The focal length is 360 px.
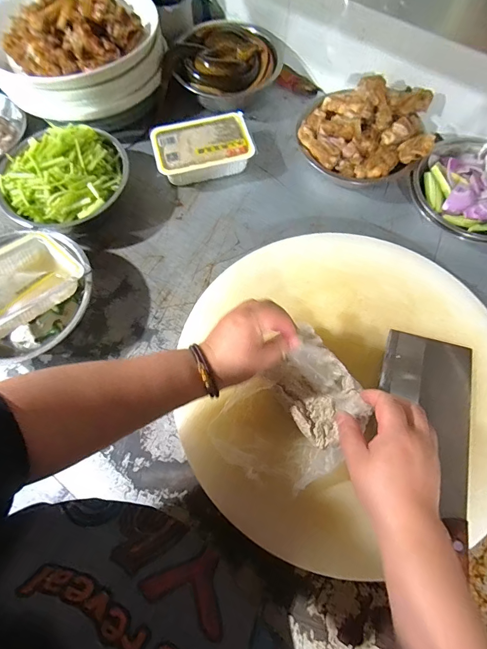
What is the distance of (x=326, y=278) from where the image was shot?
1.623 feet

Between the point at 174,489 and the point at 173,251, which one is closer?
the point at 174,489

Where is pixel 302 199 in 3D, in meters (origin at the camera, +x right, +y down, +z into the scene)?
(0.097, -0.208, 0.610)

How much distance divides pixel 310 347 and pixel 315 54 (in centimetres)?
57.2

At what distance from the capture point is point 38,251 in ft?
1.695

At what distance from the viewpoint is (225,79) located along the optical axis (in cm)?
64.6

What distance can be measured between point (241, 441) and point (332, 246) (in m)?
0.292

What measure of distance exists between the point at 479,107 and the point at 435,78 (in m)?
0.083

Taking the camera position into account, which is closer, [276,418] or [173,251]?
[276,418]

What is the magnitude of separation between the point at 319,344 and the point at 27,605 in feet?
1.098

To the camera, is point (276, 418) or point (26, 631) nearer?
point (26, 631)

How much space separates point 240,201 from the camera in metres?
0.609

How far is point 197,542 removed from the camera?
0.953ft

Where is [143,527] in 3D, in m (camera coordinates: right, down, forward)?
(-0.080, 0.163, 0.281)

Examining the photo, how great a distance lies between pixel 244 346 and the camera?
13.55 inches

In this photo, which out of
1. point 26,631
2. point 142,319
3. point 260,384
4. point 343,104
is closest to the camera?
point 26,631

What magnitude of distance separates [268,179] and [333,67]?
243 millimetres

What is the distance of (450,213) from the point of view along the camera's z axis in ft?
1.826

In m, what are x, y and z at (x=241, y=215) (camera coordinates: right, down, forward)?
(-0.004, -0.178, 0.598)

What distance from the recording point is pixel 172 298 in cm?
54.1

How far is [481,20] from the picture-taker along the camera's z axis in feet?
0.963

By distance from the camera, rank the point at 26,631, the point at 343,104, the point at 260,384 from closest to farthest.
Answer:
1. the point at 26,631
2. the point at 260,384
3. the point at 343,104

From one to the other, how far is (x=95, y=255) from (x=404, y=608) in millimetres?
560
